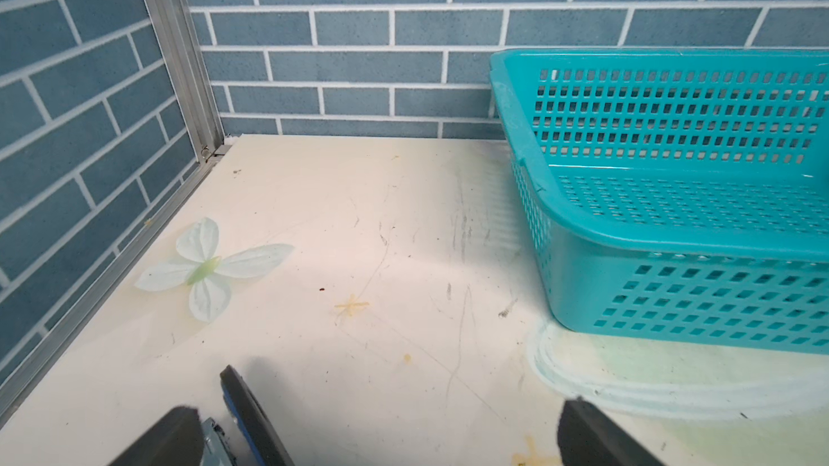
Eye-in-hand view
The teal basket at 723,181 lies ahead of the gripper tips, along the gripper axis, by 27.0 cm.
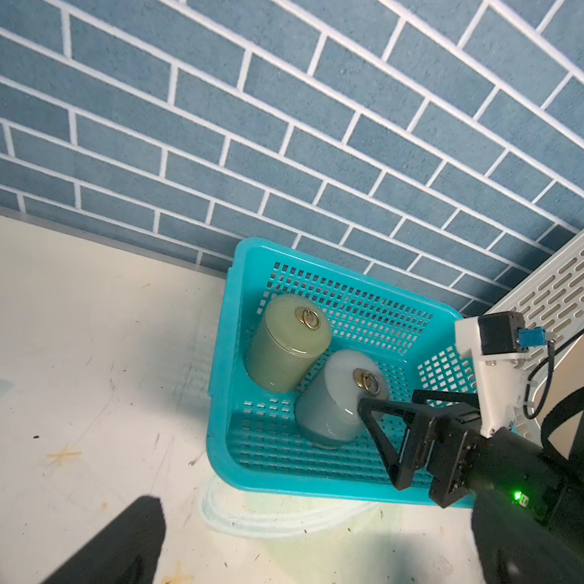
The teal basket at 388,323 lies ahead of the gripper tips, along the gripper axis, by 36.8 cm.
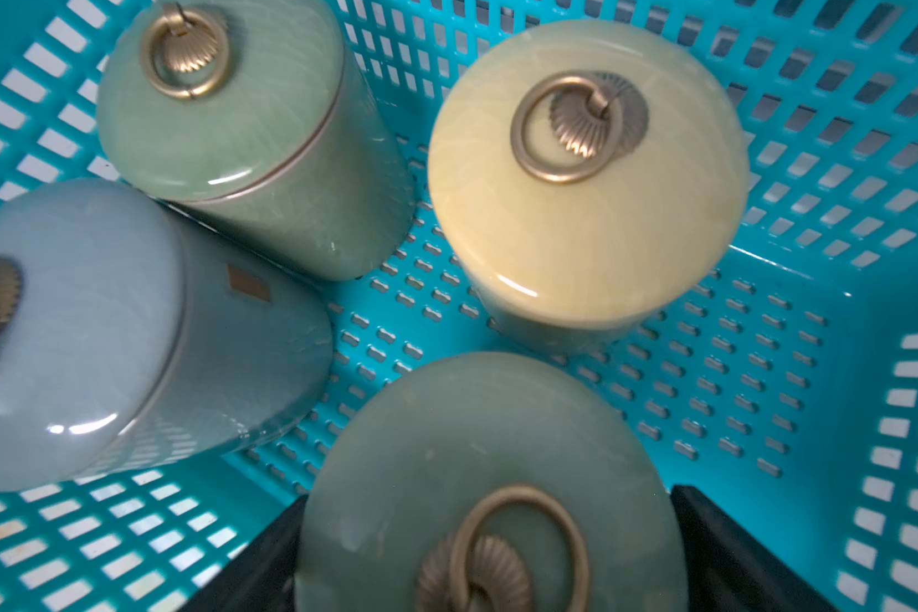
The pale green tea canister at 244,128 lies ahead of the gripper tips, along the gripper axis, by 4.8 cm.
